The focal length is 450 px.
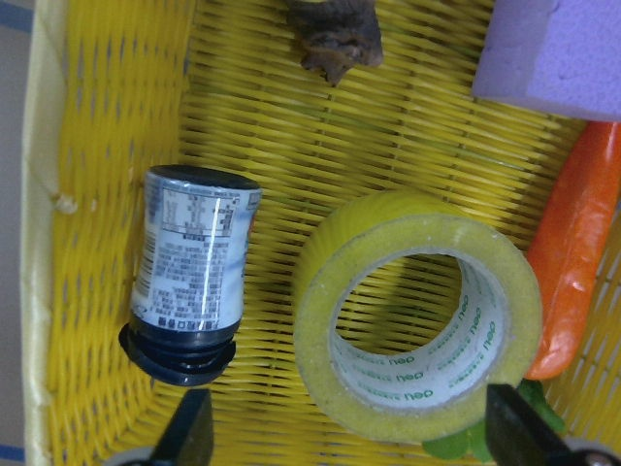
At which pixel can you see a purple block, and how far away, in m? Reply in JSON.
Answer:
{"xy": [562, 49], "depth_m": 0.165}

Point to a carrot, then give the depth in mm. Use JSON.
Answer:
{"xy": [582, 243], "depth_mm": 221}

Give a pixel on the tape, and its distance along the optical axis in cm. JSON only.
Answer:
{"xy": [408, 219], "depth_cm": 18.1}

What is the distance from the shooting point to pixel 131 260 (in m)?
0.200

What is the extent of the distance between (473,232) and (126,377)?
0.174 metres

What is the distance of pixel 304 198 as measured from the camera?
0.228 meters

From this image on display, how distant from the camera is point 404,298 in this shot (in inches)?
9.70

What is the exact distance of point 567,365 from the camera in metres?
0.231

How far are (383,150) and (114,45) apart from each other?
0.413 feet

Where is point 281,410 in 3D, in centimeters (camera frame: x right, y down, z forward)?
(-1.7, 10.1, 25.9)

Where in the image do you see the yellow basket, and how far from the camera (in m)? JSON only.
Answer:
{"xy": [97, 146], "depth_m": 0.167}

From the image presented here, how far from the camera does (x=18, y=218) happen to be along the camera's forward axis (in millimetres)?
221

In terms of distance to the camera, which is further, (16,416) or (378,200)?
(16,416)

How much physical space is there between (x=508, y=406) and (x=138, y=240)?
15.8 centimetres

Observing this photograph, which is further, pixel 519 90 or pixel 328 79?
pixel 328 79

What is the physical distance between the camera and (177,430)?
0.119 meters

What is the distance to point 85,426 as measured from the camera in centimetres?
20.0

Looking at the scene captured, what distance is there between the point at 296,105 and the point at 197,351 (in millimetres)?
119

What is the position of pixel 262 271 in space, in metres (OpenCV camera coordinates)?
(-0.026, 0.019, 0.237)

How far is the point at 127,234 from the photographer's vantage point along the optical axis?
194 mm

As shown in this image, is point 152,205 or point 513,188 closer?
point 152,205

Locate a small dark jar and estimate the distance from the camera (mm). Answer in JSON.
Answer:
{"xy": [194, 262], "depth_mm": 178}
